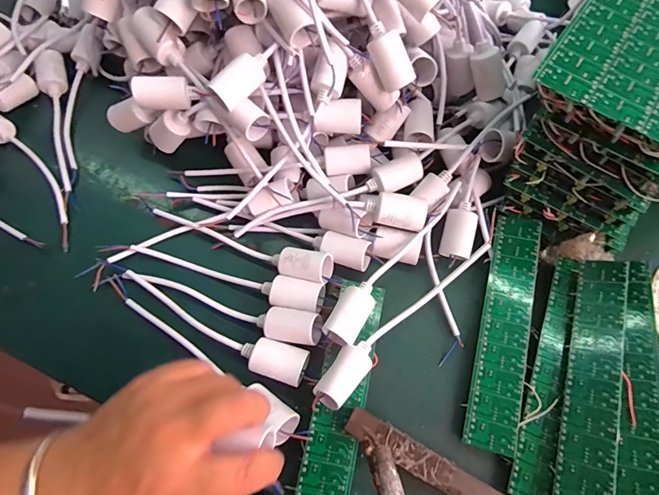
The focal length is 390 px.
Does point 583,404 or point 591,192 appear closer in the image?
point 583,404

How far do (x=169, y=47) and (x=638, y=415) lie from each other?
48.4cm

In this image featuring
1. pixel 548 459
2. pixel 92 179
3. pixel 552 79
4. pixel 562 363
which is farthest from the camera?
pixel 92 179

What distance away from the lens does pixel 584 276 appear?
326mm

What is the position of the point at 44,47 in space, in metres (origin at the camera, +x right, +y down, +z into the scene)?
(-0.321, -0.227, 0.475)

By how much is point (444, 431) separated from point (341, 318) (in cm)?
12.2

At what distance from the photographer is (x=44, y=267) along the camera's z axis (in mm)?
386

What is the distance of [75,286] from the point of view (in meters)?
0.372

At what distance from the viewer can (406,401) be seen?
32.0 cm

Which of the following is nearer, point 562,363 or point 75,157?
point 562,363

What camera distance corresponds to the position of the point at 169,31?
357mm

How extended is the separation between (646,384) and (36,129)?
63.8cm

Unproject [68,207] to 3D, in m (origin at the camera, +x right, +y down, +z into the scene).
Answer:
(-0.261, -0.040, 0.418)

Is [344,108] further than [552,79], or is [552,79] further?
[344,108]

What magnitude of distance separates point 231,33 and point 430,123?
19.9cm

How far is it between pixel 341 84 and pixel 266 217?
0.461 feet

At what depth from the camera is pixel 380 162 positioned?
0.378 metres

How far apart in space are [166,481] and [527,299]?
0.293m

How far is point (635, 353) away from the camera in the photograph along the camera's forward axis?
0.291 m

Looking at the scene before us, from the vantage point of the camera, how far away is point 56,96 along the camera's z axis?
47.5 centimetres

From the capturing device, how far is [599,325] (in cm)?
30.1

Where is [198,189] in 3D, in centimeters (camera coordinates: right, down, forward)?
(-13.3, -6.0, 41.8)

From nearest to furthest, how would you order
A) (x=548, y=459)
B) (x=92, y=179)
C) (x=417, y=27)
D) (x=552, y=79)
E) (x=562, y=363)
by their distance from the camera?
(x=552, y=79)
(x=548, y=459)
(x=562, y=363)
(x=417, y=27)
(x=92, y=179)
